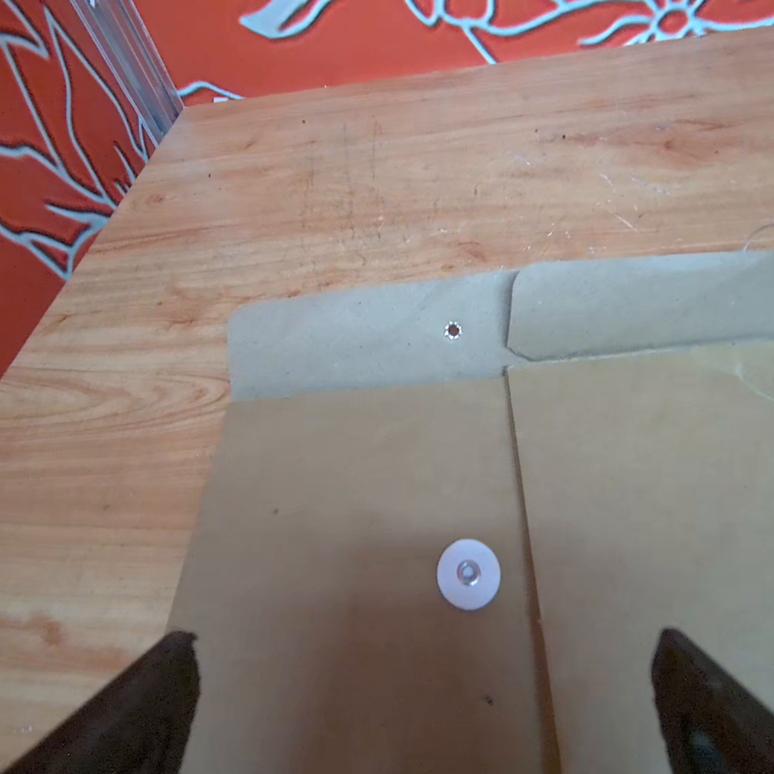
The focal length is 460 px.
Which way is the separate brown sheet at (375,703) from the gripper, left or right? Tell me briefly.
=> Relative to the gripper, the separate brown sheet at (375,703) is on the left.
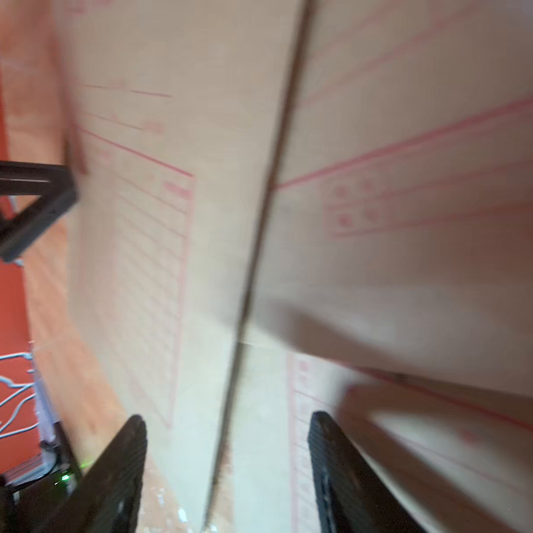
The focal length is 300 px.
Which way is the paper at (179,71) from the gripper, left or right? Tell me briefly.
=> Relative to the gripper, the paper at (179,71) is on the left.
